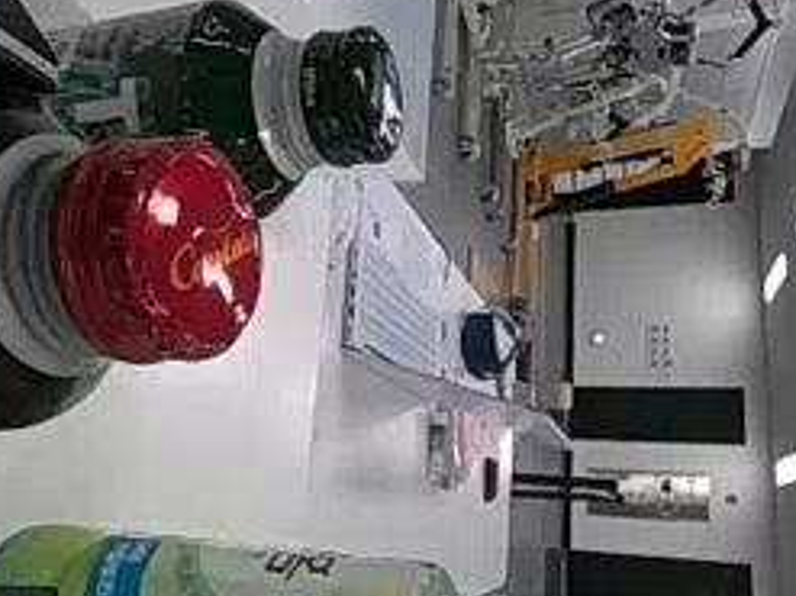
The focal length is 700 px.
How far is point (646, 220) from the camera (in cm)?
825.0
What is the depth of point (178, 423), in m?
0.326
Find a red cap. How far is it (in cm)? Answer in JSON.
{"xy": [156, 223], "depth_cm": 10.9}
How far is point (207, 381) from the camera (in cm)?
34.8
